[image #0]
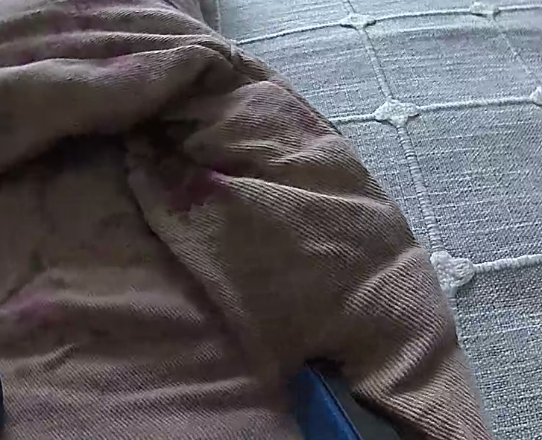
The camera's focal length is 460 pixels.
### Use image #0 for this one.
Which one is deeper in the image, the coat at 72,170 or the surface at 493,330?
coat at 72,170

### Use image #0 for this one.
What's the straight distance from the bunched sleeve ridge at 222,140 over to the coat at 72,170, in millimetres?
58

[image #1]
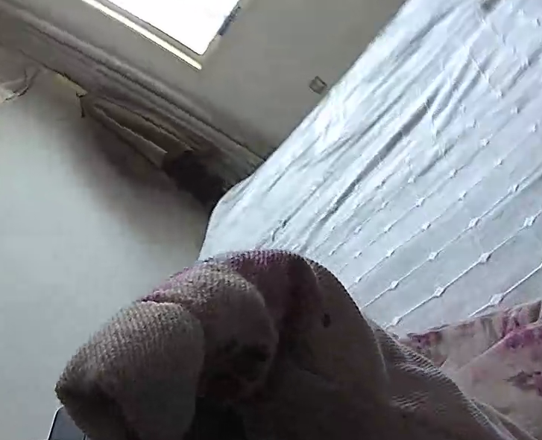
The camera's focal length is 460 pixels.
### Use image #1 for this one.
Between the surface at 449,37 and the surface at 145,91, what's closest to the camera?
surface at 449,37

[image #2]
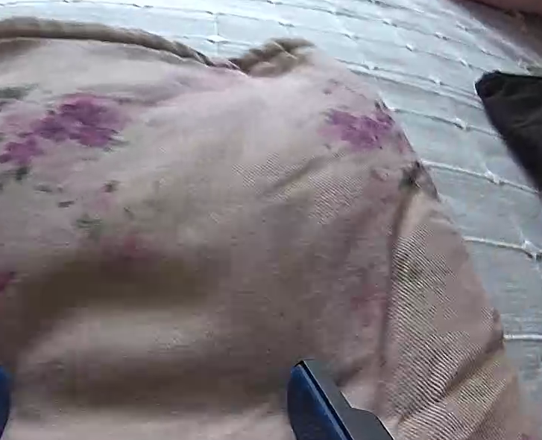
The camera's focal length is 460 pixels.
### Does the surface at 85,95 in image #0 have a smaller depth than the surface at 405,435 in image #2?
No.

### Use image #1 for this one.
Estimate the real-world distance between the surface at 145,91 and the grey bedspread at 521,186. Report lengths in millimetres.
2631

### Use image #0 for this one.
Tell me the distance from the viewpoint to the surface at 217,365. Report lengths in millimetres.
118

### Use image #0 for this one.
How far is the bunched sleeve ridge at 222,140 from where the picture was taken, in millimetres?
136

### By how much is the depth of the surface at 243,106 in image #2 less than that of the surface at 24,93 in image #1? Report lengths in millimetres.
2475

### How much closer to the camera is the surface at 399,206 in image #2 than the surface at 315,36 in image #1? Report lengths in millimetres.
2541

